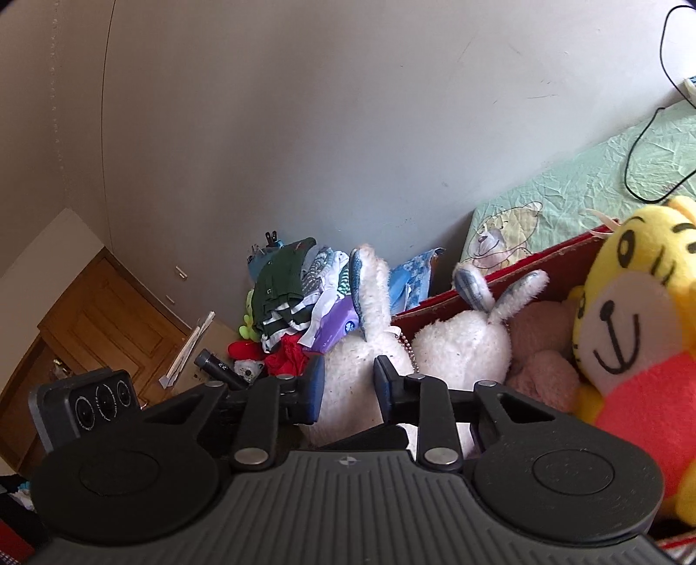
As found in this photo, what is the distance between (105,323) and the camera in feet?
6.417

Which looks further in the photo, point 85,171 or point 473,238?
point 85,171

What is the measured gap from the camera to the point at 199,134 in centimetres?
83.4

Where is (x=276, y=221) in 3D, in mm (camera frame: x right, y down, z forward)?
(-227, -187, 982)

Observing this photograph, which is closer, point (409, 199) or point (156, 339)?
point (409, 199)

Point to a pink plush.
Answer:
[544, 348]

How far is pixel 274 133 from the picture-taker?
737 millimetres

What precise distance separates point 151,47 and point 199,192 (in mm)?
558

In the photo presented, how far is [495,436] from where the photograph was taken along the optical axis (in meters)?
0.062

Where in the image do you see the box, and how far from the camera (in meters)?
(440, 302), 0.271 meters

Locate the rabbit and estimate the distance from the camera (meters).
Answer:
[348, 383], 0.134 meters

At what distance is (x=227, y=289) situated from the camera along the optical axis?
1.487 metres

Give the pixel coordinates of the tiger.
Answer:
[631, 313]

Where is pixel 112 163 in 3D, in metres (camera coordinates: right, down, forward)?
(-1.119, -0.562, 1.157)

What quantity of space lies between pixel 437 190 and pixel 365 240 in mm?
270

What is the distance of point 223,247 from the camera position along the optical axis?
1.228 meters

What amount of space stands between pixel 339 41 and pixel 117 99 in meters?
0.942

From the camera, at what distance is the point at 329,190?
0.805 m

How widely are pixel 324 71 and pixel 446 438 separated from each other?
0.693 m

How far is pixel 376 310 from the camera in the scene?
147 mm

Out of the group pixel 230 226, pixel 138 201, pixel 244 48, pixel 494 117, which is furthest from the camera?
pixel 138 201
